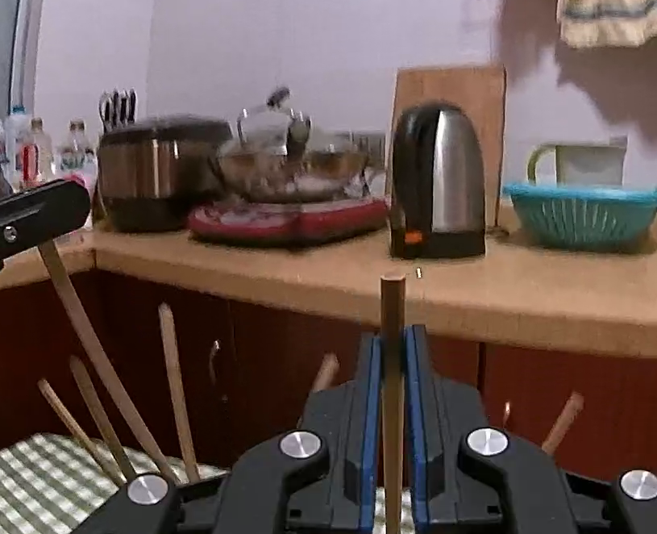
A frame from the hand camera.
Has the spot at (x=637, y=26) got more than 2000 mm of space between it and the camera?
No

How far from the camera would you say the spot at (x=396, y=111) is? Answer in mm.
1070

Depth-wise, which is further back, the spot at (x=405, y=214) or the spot at (x=124, y=266)?
spot at (x=124, y=266)

From where this photo was taken, how far away is the spot at (x=172, y=308)? Answer in mm.
777

Need depth of the spot at (x=187, y=375) from the camera. Answer in mm.
792

Estimate the real-world distance between the spot at (x=291, y=59) and the spot at (x=124, y=266). Answer in mm.
727

the depth at the spot at (x=291, y=59)? Answer in mm.
1223

